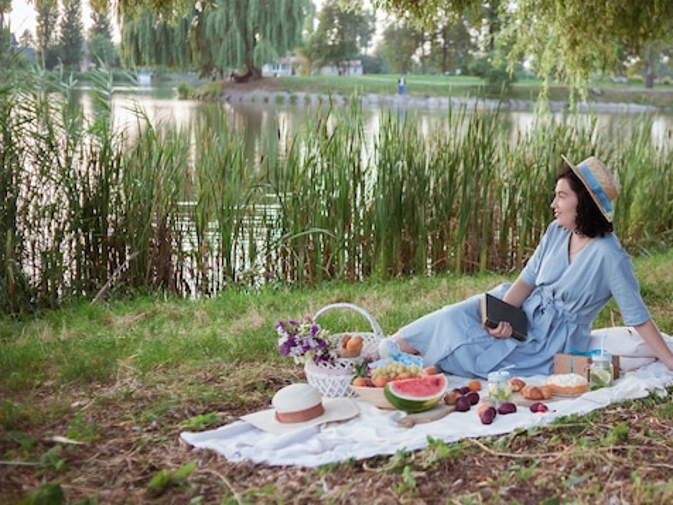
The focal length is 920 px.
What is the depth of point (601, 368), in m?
3.414
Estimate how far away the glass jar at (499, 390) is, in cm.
316.8
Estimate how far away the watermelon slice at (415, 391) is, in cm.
309.2
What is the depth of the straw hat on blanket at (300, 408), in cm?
297.5
